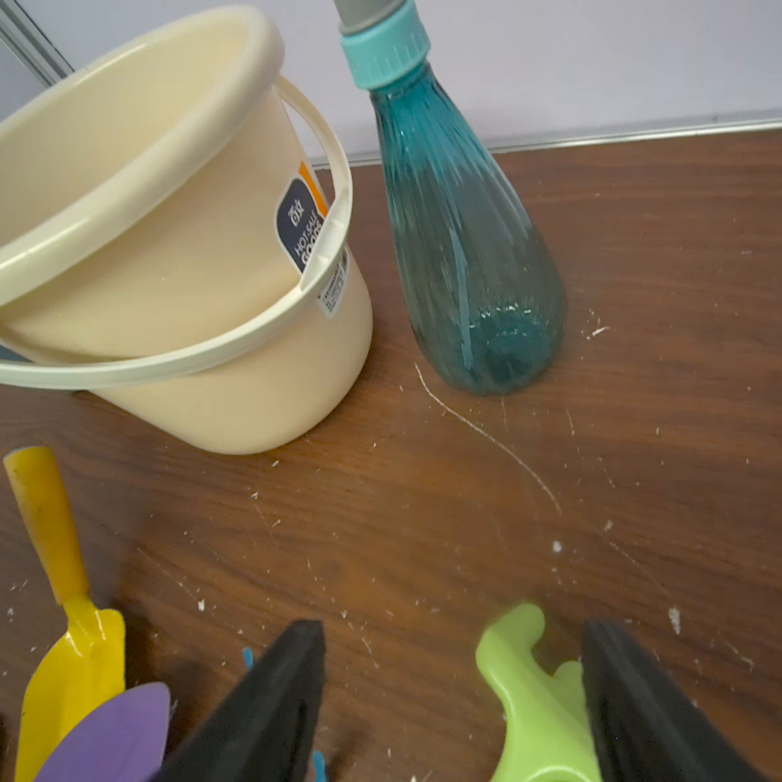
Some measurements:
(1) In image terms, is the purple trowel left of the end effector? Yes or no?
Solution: yes
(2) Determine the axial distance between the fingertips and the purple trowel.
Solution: 0.064m
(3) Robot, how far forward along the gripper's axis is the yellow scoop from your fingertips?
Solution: 0.102m
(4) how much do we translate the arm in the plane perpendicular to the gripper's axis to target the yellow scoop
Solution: left: 0.218m; down: 0.177m
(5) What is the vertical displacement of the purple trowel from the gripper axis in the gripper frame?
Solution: down: 0.168m
